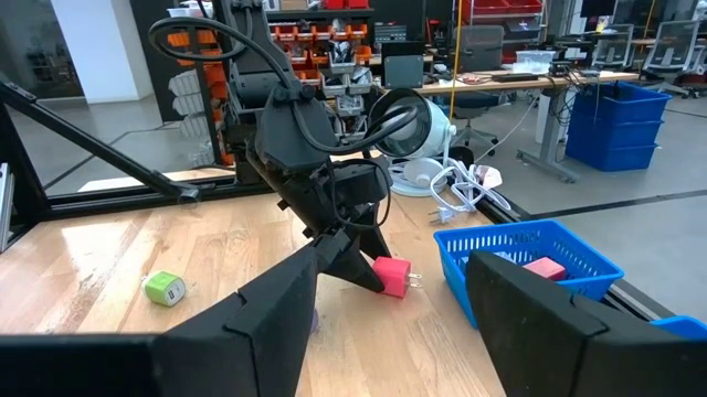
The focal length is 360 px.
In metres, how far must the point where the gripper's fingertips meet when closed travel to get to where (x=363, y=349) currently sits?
0.26

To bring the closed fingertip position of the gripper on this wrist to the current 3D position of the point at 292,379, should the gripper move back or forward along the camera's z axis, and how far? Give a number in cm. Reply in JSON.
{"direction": "back", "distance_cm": 2.7}

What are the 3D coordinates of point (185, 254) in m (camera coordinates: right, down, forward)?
(-0.238, 0.079, 0.501)

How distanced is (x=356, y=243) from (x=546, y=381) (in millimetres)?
301

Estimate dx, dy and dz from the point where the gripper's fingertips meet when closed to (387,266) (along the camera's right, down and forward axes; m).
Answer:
(0.026, 0.058, 0.290)

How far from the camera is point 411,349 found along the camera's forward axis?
33.7 centimetres

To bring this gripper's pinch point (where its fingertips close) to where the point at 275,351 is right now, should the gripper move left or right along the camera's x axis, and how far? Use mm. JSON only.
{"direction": "left", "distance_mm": 26}

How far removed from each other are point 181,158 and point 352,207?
9.987 feet

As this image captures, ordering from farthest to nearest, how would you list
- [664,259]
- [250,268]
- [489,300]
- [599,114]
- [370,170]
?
[599,114] > [664,259] > [250,268] > [370,170] > [489,300]

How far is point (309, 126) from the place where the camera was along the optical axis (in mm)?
303

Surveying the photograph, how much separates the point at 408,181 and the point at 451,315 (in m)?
0.31

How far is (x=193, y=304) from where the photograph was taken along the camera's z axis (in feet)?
1.33

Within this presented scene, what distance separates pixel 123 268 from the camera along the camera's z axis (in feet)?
1.56

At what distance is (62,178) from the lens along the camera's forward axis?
2.84 meters

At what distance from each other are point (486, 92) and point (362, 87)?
80.3cm

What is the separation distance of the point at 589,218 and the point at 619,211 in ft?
0.80

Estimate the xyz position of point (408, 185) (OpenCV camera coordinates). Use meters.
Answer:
(0.096, -0.022, 0.643)

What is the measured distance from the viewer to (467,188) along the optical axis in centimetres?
57.9

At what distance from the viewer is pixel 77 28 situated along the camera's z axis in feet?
14.62

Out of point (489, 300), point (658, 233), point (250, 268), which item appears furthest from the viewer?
point (658, 233)

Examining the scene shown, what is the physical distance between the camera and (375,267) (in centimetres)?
40.0

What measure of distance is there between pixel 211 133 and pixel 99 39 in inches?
132.04

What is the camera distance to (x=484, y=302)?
0.301 ft

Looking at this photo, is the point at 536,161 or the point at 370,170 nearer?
the point at 370,170

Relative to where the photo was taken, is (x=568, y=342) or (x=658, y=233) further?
(x=658, y=233)

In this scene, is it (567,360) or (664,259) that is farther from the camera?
(664,259)

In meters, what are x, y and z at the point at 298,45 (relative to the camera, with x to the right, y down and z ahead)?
(-0.330, -0.899, 2.106)
